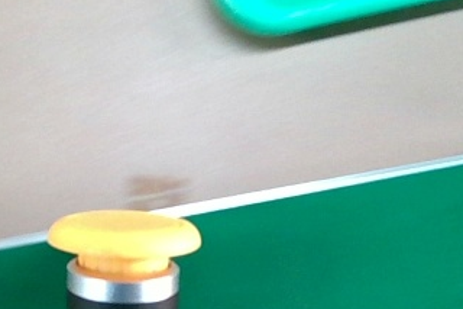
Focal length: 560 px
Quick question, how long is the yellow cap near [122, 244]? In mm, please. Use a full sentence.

The longest side of the yellow cap near [122, 244] is approximately 38mm.

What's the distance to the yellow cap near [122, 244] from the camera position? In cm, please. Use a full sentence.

The yellow cap near [122, 244] is at a depth of 14cm.

